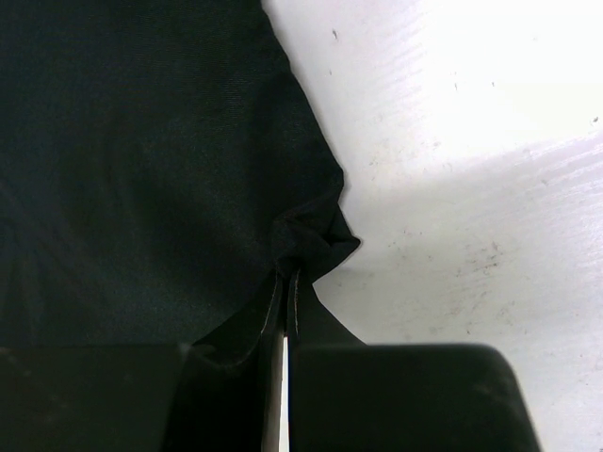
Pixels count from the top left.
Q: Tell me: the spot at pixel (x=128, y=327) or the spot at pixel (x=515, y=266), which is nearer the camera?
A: the spot at pixel (x=515, y=266)
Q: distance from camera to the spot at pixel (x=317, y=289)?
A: 0.163 m
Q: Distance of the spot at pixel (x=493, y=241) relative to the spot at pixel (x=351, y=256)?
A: 0.052 m
